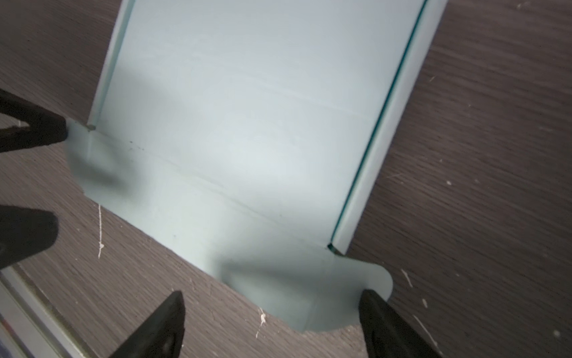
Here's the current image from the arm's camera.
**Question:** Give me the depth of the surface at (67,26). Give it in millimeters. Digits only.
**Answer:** 185

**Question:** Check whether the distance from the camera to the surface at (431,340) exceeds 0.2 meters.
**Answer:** No.

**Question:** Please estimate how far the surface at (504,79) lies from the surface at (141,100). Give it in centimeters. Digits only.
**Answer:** 18

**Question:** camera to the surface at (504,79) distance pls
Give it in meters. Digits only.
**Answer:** 0.11

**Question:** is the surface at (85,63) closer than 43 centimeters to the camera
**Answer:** Yes.

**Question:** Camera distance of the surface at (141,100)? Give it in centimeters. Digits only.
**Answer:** 11

